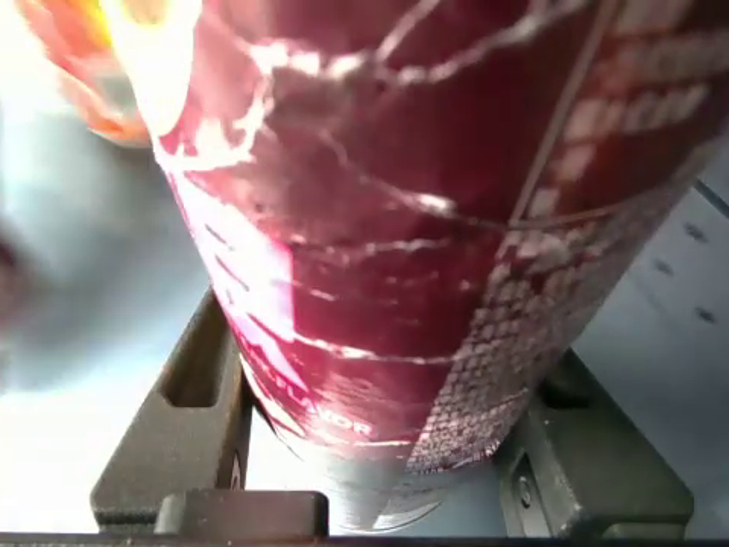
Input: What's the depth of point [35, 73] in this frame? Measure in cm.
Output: 30.2
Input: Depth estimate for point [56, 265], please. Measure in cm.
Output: 22.5
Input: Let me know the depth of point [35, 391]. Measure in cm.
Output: 19.3
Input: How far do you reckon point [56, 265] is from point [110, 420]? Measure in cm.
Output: 8.6
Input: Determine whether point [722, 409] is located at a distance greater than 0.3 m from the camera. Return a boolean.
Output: False
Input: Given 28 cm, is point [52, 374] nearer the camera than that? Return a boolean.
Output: True
